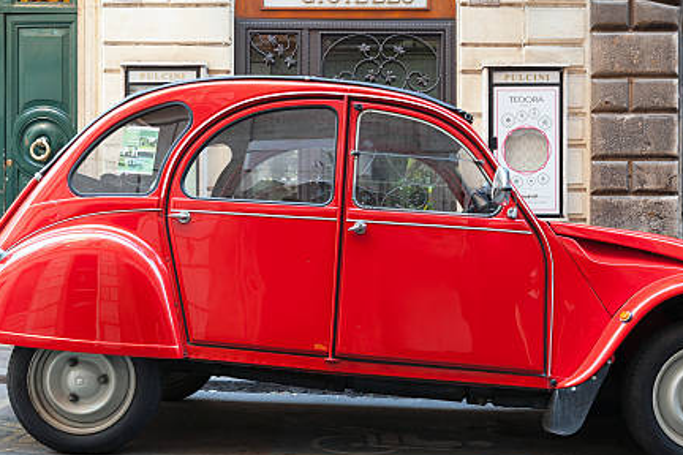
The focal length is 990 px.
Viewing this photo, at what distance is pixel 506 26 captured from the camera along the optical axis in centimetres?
1070

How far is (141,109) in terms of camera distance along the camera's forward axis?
212 inches

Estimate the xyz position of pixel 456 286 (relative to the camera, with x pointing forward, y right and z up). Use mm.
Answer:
(5048, 589, -304)

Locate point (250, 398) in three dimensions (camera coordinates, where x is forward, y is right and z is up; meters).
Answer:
(7.27, -0.67, -1.27)

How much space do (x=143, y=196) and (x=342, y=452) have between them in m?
1.76

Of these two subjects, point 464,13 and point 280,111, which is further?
point 464,13

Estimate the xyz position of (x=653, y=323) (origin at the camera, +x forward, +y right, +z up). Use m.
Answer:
(5.19, 1.66, -0.51)

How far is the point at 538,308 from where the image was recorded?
505 centimetres

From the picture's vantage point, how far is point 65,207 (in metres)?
5.25

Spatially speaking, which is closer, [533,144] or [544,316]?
[544,316]

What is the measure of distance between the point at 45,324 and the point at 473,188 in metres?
2.31

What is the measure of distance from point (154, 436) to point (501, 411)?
8.05 feet

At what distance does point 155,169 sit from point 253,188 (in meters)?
0.54

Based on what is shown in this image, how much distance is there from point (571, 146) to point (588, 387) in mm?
5970

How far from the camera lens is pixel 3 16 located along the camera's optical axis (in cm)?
1114

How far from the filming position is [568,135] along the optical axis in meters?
10.6

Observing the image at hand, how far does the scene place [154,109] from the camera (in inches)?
212

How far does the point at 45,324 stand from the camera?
5.07 meters

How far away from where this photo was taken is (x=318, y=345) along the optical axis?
200 inches

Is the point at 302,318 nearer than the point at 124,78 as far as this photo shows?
Yes

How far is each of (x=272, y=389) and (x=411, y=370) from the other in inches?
110
